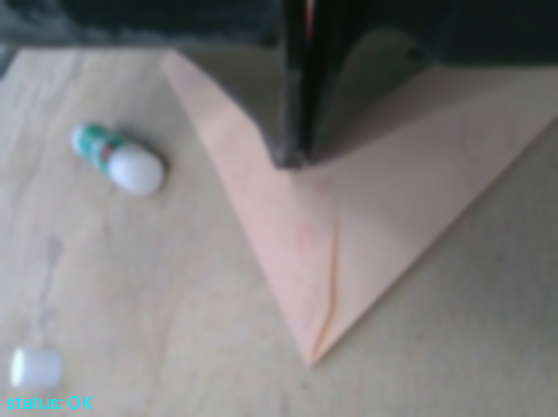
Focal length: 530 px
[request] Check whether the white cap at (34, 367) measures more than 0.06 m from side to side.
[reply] No
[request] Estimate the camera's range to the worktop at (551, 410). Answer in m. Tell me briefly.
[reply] 0.093 m, roughly.
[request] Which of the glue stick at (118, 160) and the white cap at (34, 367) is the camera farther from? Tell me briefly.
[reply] That would be the white cap.
